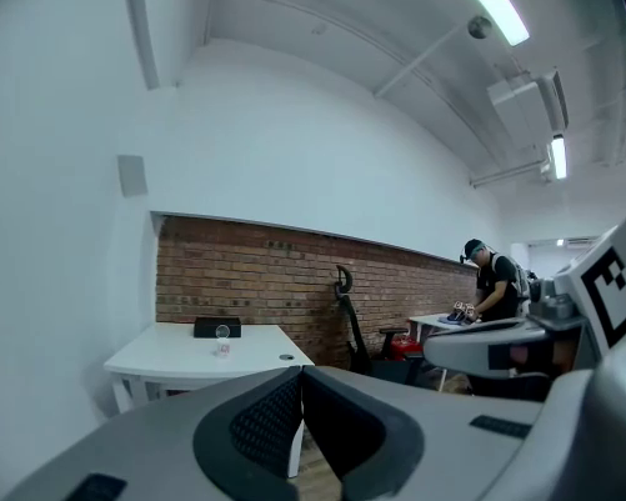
1. If you stretched a string from pixel (329, 173) straight to the container at pixel (224, 347), how long would it be? Round it. (Use null if it's out of view.)
128 centimetres
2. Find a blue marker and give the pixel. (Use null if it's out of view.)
null
